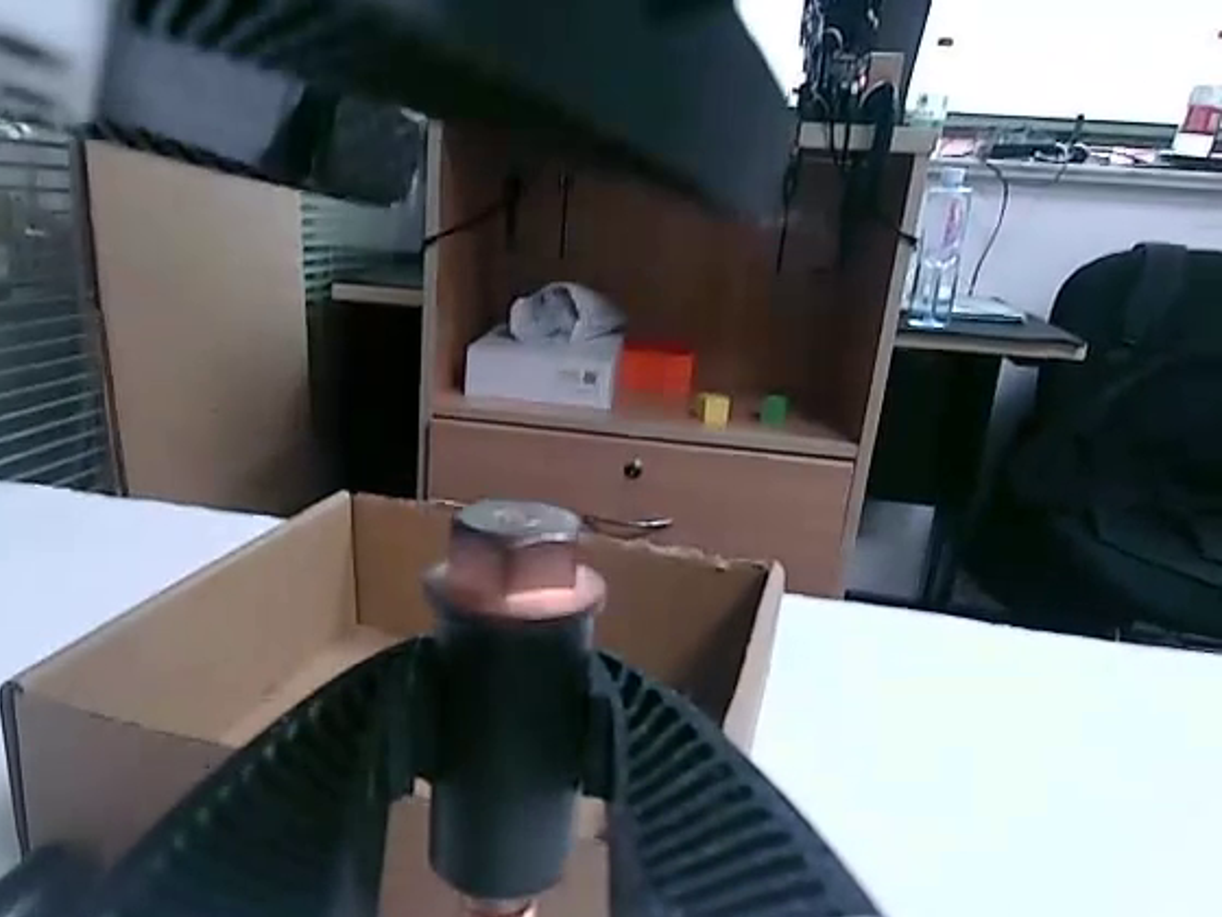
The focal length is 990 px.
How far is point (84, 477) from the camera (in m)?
0.853
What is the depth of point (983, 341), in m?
1.137
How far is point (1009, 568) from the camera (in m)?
1.323
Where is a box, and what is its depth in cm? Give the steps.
Location: (546, 372)
Edge pixels: (468, 359), (614, 372)
Size in pixels = sqrt((614 - 468)**2 + (372 - 359)**2) = 147 px
Actual size ~ 14.8 cm
Depth = focal length * actual size / size in pixels = 990 * 14.8 / 147 = 99.7 cm
